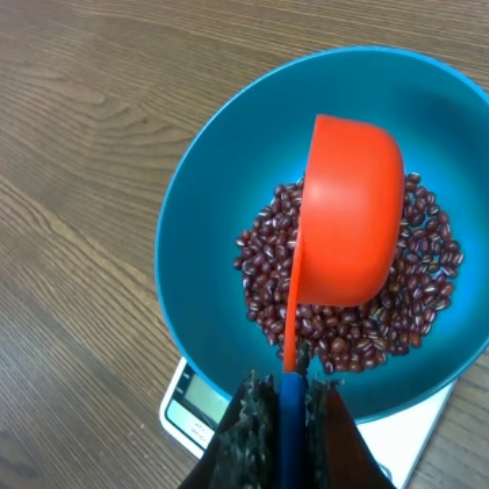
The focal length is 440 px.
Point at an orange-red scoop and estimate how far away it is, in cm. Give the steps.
Location: (355, 177)
Endpoints: (298, 242), (391, 255)
Size in the image = √((391 - 298)² + (255 - 242)²) = 94 px
Actual size ≈ 3.1 cm
Distance from the camera = focal length × actual size / size in the image = 440 × 3.1 / 94 = 14.5 cm
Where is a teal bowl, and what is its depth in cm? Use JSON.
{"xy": [385, 87], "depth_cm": 21.6}
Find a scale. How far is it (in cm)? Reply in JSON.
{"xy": [192, 409], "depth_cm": 27.9}
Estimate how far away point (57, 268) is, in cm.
38.8
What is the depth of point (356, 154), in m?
0.143
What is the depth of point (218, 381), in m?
0.186
